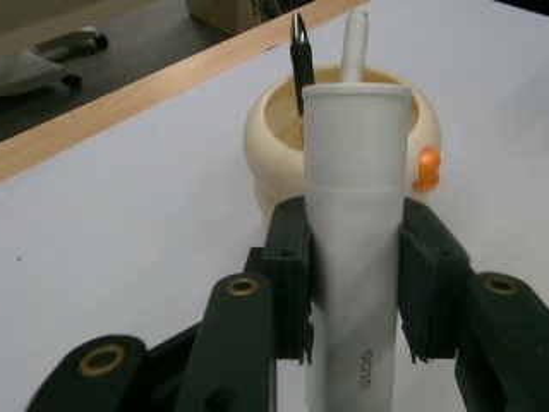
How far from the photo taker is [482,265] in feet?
0.745

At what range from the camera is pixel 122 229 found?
28.4 centimetres

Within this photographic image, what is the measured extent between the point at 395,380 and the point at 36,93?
1929 millimetres

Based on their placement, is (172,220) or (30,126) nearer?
(172,220)

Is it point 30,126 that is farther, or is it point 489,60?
point 30,126

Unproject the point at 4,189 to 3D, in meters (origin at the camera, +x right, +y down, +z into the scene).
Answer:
(-0.221, -0.013, 0.327)

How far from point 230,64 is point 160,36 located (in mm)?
1688

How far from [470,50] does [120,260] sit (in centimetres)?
40.1

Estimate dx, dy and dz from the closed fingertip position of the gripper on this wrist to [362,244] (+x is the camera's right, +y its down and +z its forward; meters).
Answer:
(0.000, 0.001, -0.029)

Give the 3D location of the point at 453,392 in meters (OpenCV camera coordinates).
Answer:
(0.093, 0.097, 0.184)

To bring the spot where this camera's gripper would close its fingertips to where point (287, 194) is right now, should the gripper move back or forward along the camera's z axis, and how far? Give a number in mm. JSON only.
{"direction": "forward", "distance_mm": 63}

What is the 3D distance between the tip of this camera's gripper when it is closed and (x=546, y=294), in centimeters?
17.9

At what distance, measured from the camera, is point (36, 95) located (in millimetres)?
1674

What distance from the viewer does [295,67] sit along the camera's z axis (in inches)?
7.92

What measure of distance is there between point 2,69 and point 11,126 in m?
0.250

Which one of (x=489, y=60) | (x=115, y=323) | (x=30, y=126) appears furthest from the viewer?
(x=30, y=126)

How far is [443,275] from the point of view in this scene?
0.070m

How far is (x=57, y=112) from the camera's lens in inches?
61.99

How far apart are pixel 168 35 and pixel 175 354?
2116mm

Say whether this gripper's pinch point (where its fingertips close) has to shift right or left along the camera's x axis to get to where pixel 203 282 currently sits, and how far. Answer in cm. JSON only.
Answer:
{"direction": "left", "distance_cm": 6.6}

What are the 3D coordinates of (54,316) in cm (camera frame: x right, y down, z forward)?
(-13.7, 6.9, 24.5)

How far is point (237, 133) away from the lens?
0.341 meters

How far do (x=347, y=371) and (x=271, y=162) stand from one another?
4.12 inches

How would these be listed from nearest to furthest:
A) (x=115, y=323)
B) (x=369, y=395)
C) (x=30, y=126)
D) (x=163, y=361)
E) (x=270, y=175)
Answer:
(x=163, y=361), (x=369, y=395), (x=270, y=175), (x=115, y=323), (x=30, y=126)

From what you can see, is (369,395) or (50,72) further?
(50,72)

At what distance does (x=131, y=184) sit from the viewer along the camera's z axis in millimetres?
313

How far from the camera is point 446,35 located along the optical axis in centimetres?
41.5
